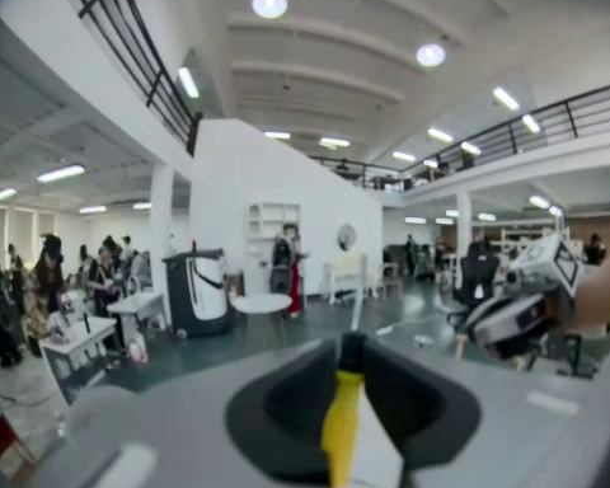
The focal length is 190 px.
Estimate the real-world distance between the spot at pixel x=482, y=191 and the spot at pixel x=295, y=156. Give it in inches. 159.3
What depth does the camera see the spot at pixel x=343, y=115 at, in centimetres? 602.9
